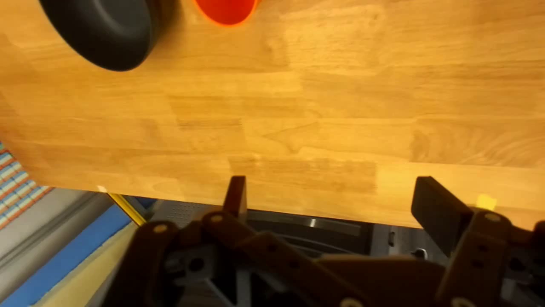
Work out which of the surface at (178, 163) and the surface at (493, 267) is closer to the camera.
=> surface at (493, 267)
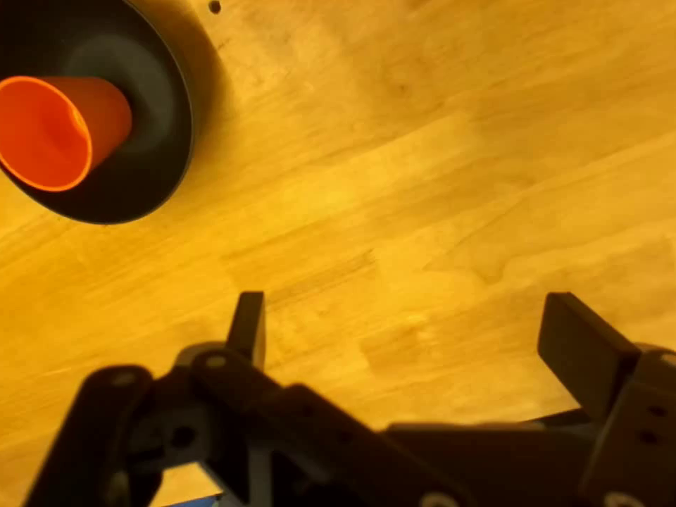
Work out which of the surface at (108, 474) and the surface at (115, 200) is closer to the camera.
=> surface at (108, 474)
